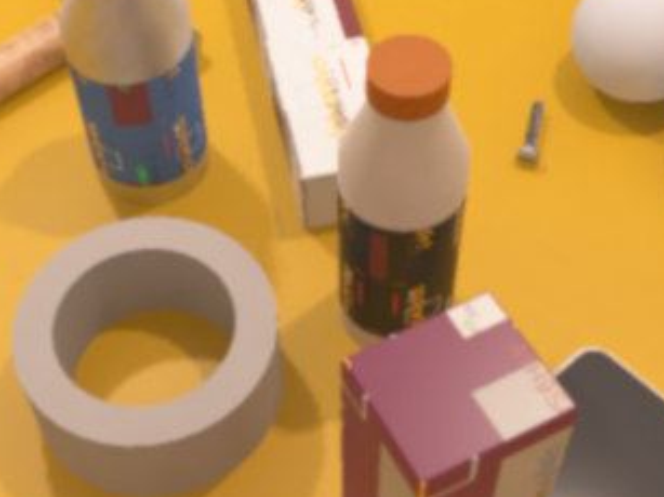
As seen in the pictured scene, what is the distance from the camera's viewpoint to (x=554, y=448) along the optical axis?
32.8 cm

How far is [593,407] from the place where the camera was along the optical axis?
51.0cm

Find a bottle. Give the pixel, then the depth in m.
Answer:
(401, 193), 0.441 m

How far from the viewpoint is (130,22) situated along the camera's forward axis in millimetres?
495

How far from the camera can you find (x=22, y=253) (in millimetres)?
567

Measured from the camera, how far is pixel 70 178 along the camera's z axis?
59.4 cm

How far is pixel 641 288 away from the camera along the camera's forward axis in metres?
0.553
